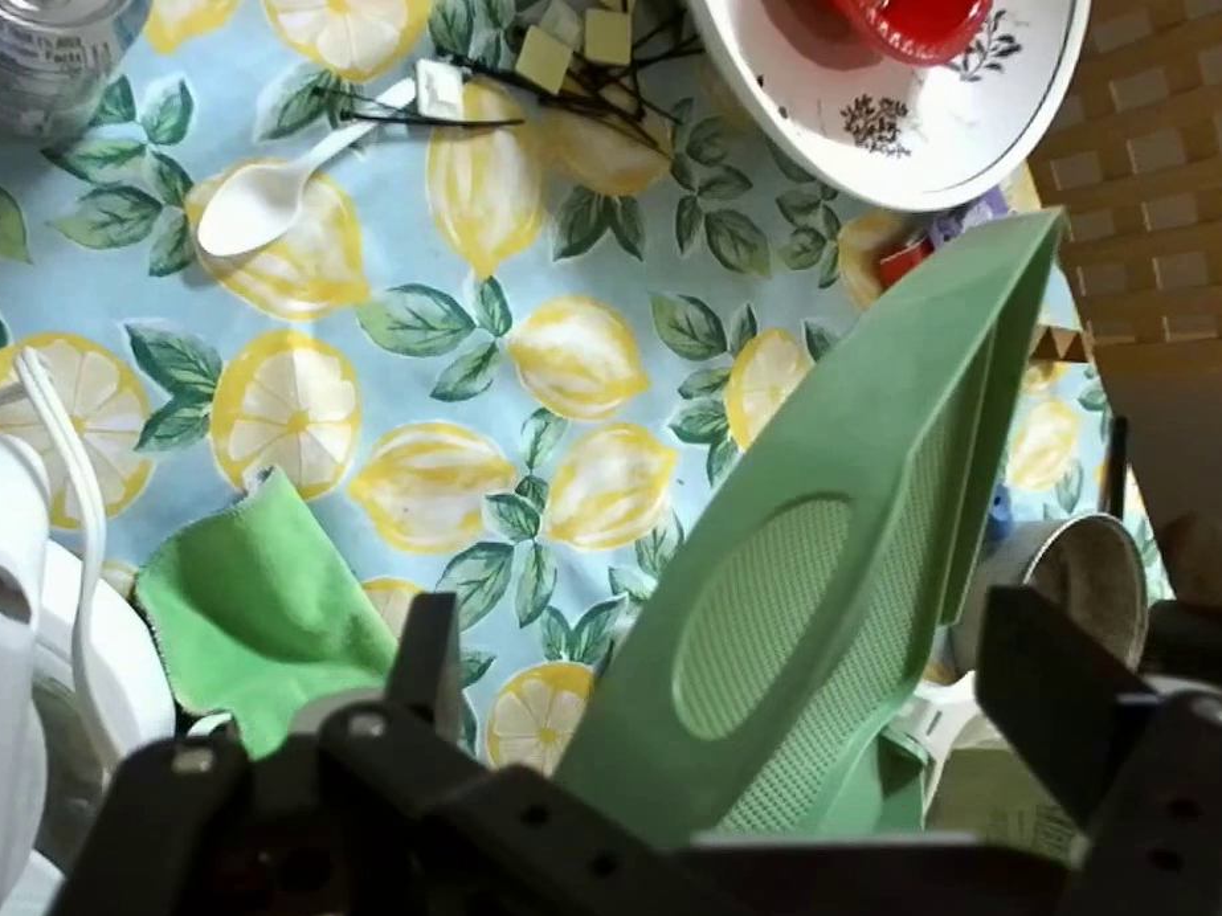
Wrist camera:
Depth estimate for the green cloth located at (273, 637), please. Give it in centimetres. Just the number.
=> 42.9
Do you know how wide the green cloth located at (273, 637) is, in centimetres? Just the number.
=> 8.9
